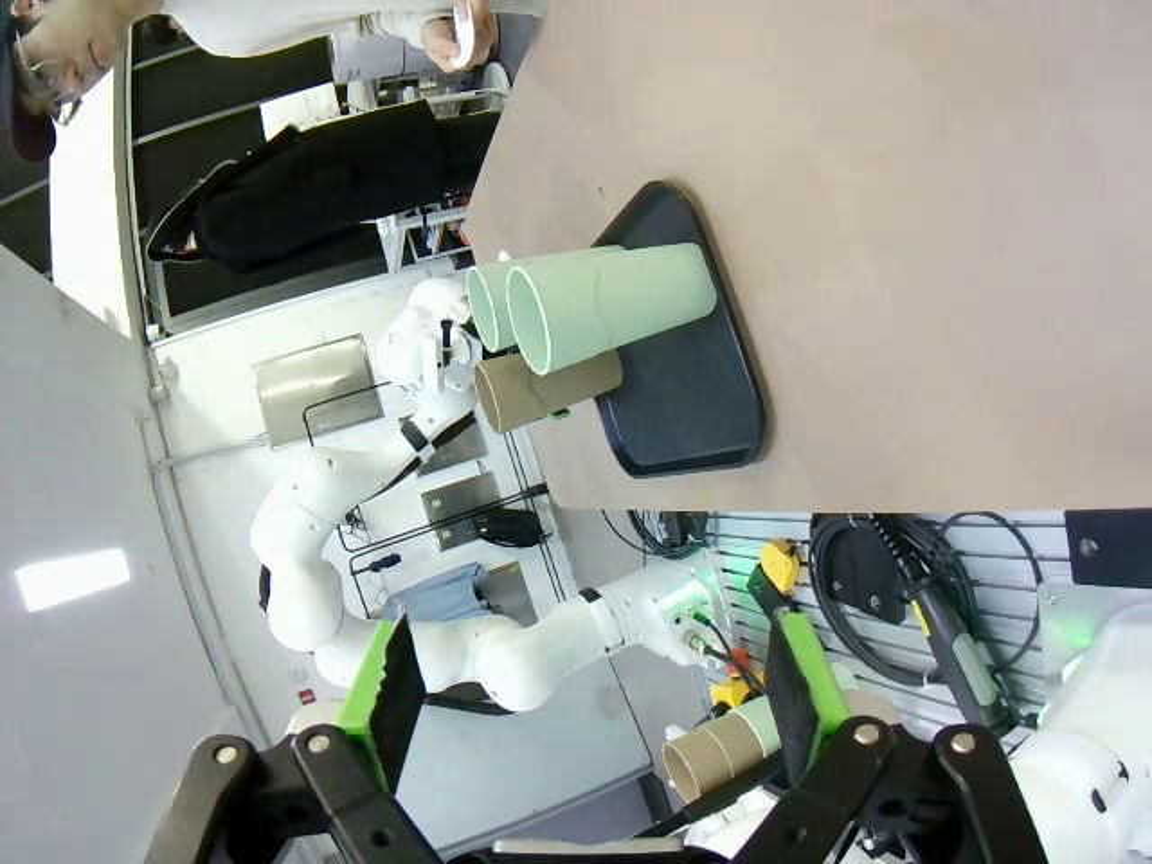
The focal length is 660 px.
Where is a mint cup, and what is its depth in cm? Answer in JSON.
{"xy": [573, 306], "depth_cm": 46.9}
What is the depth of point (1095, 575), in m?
0.38
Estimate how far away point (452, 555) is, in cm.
407.3
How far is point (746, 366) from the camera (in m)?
0.51
